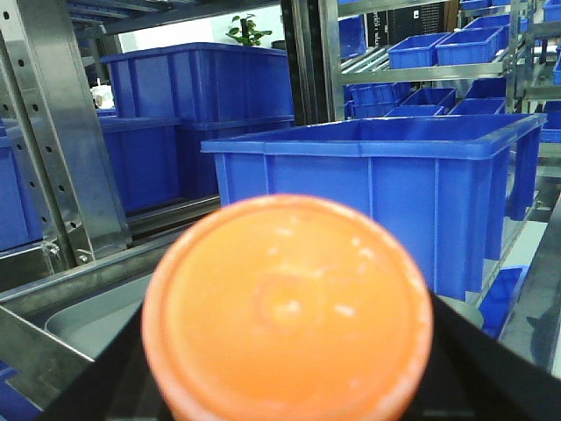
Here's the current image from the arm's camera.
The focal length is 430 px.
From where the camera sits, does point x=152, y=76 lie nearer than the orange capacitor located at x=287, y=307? no
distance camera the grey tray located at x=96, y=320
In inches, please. 18.7 in
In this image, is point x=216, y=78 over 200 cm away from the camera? no
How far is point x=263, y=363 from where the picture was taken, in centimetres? 7.5 cm
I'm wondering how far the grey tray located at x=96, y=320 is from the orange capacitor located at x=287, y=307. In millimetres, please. 456 mm
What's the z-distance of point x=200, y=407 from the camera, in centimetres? 7.1 cm
